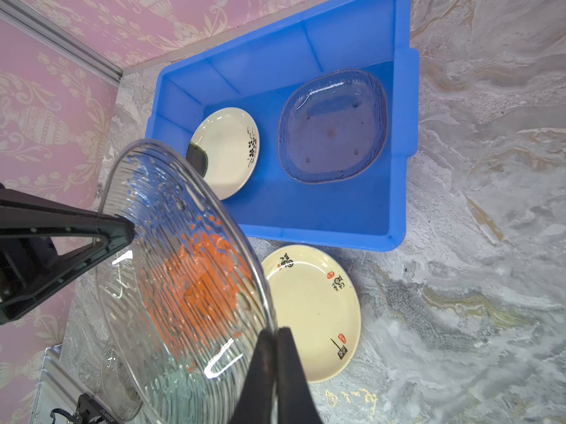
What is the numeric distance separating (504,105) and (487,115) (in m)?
0.02

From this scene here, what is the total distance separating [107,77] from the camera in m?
0.66

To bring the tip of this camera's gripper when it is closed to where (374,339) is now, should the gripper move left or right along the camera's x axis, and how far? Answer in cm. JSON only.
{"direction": "right", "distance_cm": 10.8}

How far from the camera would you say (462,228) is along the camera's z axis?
25.8 centimetres

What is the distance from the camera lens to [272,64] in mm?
337

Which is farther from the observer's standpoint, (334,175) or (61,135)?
(61,135)

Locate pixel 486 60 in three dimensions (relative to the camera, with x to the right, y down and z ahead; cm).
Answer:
(22.4, -15.6, 27.0)

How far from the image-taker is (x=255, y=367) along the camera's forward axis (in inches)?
2.84

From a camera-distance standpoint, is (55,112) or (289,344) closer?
(289,344)

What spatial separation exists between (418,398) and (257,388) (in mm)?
273

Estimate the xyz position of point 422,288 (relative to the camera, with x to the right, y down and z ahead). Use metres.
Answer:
(0.149, 0.077, 0.266)

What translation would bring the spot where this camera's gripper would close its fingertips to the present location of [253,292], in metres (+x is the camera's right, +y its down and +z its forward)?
(-0.007, -0.016, 0.009)

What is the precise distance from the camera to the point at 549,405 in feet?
0.71

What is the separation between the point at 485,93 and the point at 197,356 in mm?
356

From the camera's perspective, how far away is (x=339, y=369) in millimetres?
273

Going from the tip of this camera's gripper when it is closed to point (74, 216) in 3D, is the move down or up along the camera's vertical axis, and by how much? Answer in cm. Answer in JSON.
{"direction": "up", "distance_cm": 4.6}

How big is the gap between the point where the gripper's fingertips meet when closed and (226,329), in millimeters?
34

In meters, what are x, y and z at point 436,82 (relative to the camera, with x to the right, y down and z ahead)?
(0.181, -0.144, 0.289)

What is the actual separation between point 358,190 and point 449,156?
0.10m

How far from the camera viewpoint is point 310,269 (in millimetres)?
320

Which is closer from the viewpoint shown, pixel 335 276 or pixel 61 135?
pixel 335 276

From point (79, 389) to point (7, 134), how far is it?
555mm

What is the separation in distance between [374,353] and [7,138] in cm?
81.7

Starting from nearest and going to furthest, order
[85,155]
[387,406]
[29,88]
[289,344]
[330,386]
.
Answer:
[289,344] < [387,406] < [330,386] < [29,88] < [85,155]

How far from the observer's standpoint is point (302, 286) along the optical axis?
0.32m

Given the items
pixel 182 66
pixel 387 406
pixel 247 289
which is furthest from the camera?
pixel 182 66

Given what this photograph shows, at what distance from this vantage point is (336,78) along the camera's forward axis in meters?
0.32
